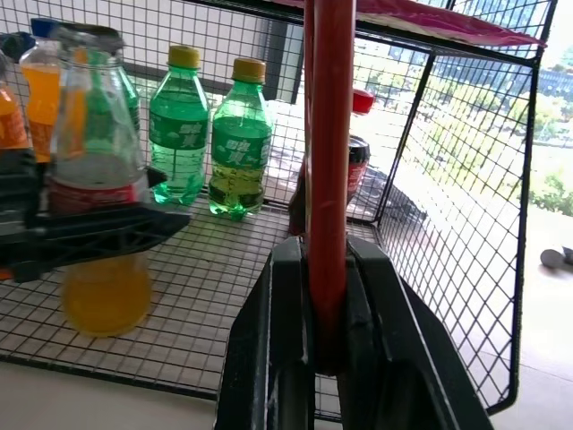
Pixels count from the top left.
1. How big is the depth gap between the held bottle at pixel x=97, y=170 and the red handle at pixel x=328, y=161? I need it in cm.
13.6
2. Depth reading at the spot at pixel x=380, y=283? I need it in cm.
6.7
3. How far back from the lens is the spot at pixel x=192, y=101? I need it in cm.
34.1
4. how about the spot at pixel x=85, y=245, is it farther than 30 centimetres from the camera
no
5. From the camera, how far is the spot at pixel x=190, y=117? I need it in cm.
34.1
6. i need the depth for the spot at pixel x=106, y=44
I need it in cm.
19.1
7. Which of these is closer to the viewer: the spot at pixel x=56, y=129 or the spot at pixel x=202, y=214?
spot at pixel x=56, y=129
